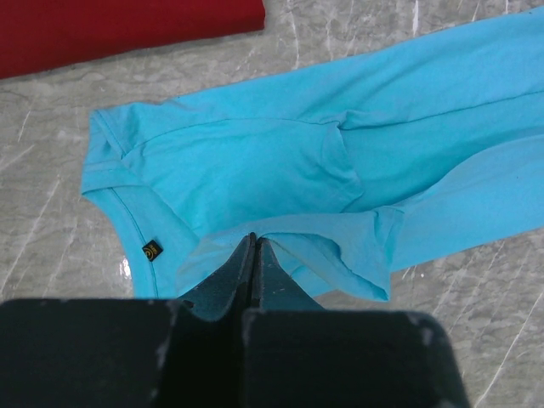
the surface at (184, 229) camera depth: 329 millimeters.
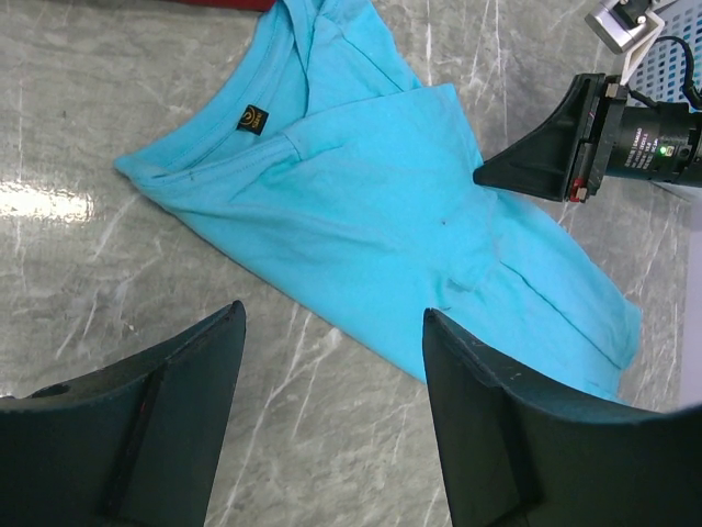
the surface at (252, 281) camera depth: 292 millimeters.
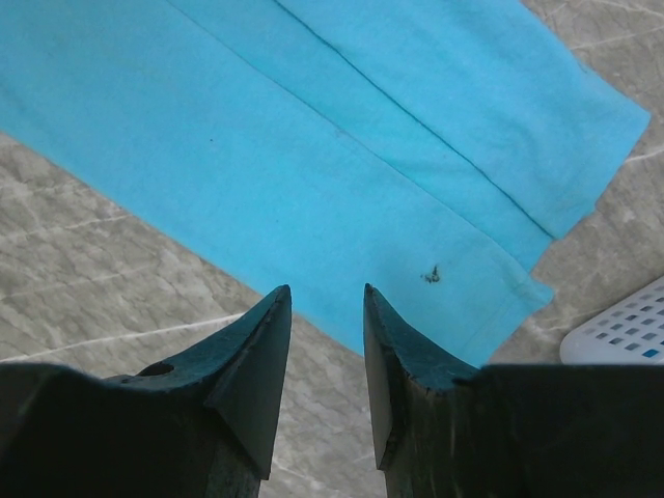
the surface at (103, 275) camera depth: 249 millimeters.
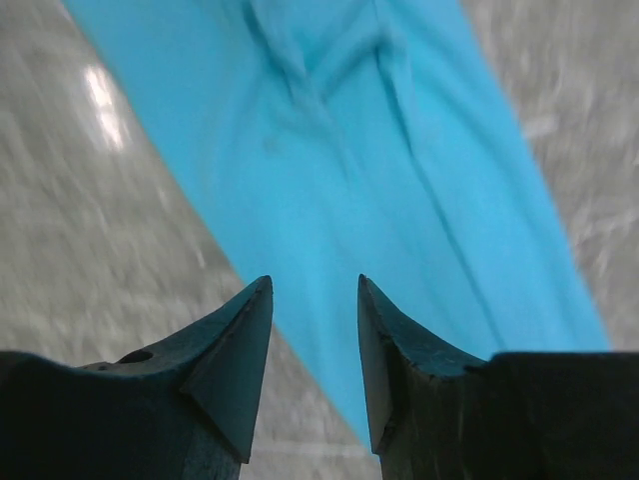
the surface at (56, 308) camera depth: 260 millimeters.
